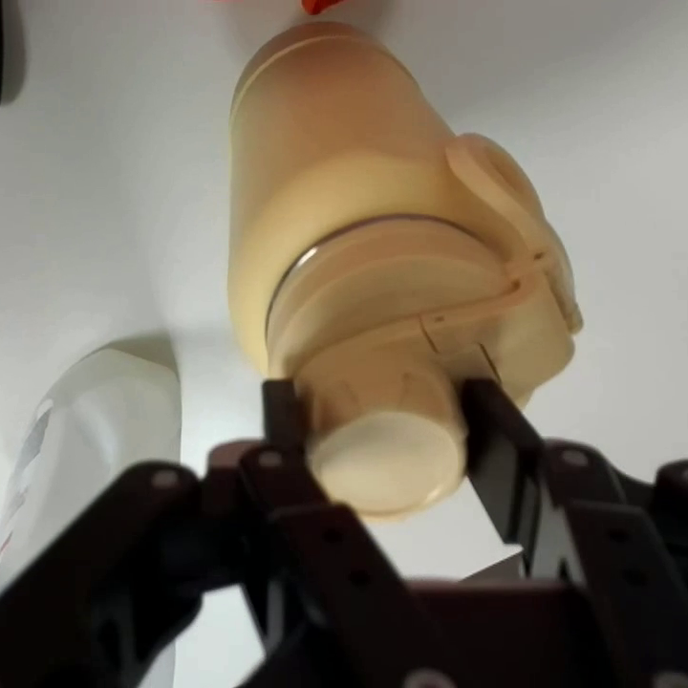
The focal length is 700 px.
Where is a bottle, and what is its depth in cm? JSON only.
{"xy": [333, 163], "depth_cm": 19.1}
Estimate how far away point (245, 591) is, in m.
0.126
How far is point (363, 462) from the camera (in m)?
0.155
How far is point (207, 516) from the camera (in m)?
0.117
